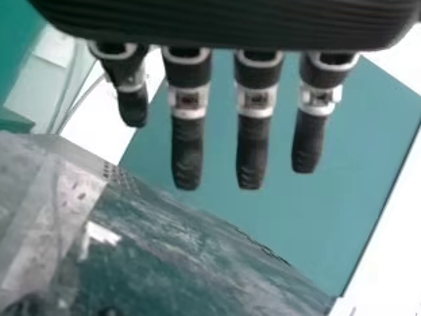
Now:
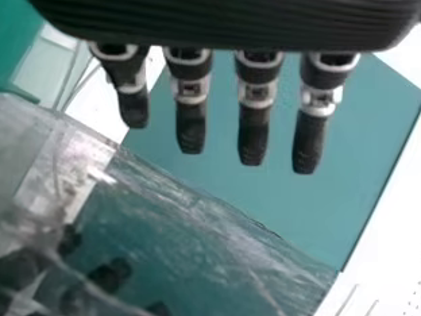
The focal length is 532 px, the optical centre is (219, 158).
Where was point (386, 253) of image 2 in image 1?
[391, 265]
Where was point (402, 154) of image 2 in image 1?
[405, 164]
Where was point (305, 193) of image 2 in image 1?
[308, 208]
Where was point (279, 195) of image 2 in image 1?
[282, 210]
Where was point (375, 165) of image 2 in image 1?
[378, 176]
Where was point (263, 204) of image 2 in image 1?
[266, 221]
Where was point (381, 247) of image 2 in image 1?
[386, 260]
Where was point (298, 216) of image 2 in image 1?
[302, 232]
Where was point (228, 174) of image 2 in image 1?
[229, 192]
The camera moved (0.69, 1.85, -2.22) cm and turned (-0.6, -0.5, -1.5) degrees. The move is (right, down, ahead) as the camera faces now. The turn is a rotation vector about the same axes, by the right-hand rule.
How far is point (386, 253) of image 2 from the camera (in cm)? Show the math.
Match in image 1: (391, 265)
Lens distortion: too large to triangulate
Depth by eye ≈ 94.4 cm
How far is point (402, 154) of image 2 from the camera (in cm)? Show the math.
Match in image 1: (405, 164)
Lens distortion: too large to triangulate
Depth by eye ≈ 93.4 cm
